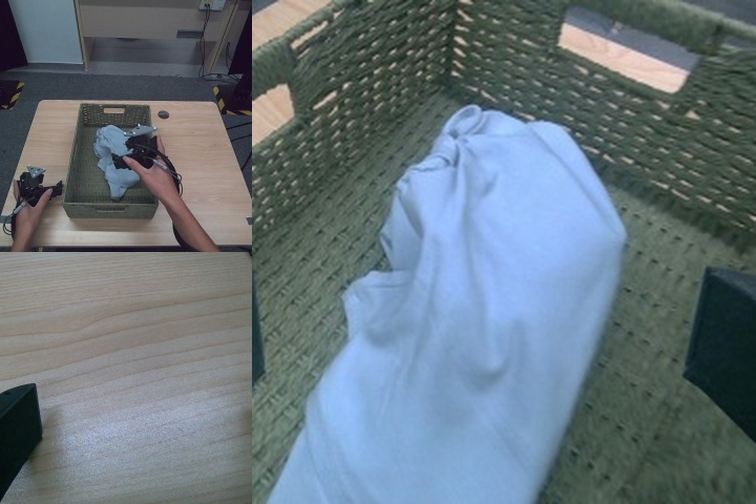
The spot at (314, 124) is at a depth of 25.4 centimeters.
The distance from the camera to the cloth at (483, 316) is 18.2 centimeters.
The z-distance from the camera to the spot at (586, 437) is 23.6 centimeters.
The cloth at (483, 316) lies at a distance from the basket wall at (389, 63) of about 19.3 centimeters.
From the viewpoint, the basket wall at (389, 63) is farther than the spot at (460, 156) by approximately 5.8 centimeters.
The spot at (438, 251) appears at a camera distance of 18.1 centimeters.
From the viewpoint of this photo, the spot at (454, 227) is 18.6 centimeters away.
